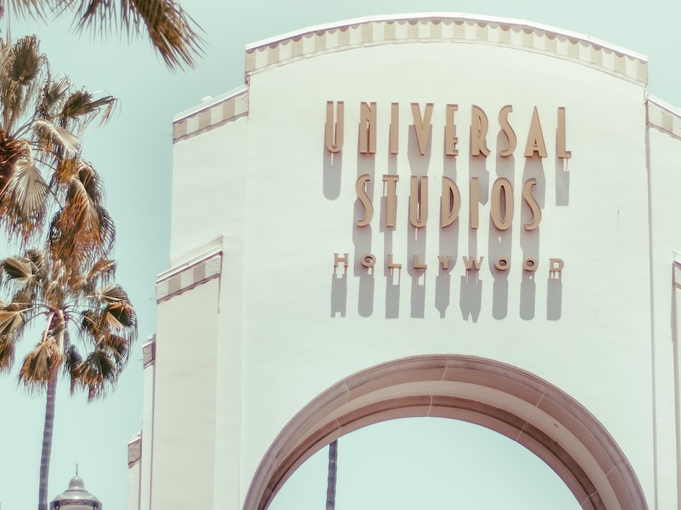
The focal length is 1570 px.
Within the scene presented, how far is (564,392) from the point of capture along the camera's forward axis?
1462cm

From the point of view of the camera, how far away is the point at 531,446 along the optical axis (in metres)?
16.7

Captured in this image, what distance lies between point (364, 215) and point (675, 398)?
3.43 m

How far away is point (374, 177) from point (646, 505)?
4.02 meters

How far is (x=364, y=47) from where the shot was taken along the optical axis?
1533cm

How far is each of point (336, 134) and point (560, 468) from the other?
448 centimetres

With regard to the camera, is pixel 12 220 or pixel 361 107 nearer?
pixel 361 107

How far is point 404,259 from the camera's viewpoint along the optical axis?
48.9 ft

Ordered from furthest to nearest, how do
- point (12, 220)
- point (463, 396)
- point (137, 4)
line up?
point (12, 220), point (463, 396), point (137, 4)

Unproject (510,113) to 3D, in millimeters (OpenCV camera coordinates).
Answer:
(1641, -1370, 15169)

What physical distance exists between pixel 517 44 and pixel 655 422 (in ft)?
12.9

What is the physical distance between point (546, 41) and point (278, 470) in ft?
16.3

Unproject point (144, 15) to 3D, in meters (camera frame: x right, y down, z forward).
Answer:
(-1.60, -1.96, 13.21)

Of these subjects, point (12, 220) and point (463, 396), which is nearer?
point (463, 396)

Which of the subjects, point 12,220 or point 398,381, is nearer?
point 398,381

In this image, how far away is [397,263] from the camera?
14884mm

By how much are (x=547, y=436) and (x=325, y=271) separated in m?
3.29

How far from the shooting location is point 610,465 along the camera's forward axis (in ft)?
49.1

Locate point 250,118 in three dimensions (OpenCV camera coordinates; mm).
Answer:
(-846, -1298, 15169)

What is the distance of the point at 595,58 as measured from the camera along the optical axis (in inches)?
607

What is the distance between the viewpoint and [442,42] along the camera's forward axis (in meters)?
15.3

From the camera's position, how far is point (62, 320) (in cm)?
3298

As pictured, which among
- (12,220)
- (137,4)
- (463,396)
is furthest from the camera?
(12,220)
